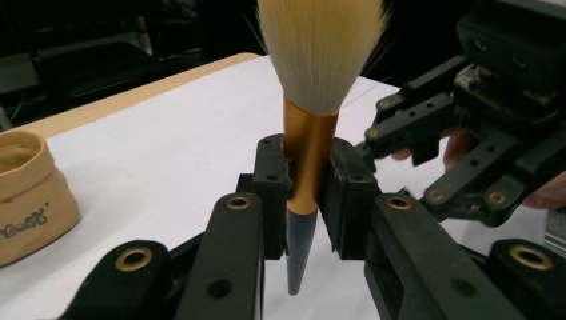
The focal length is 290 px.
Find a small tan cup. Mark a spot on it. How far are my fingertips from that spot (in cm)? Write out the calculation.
Where the fingertips would meet: pixel (307, 179), depth: about 11.4 cm
Small tan cup: pixel (40, 215), depth: about 22.4 cm
Forward = object depth - fingertip depth = 22.4 - 11.4 = 11.0 cm
Right of the fingertips: about -19.8 cm
Down from the fingertips: about 3.6 cm
Distance = sqrt(forward^2 + right^2 + down^2) = sqrt(11.0^2 + (-19.8)^2 + 3.6^2) = 22.9 cm
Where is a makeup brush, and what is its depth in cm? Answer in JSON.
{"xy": [321, 34], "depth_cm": 6.5}
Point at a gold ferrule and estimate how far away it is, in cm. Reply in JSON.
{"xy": [309, 130], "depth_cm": 8.5}
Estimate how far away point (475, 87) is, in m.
0.152
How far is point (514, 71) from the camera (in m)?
0.135
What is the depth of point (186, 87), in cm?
48.0
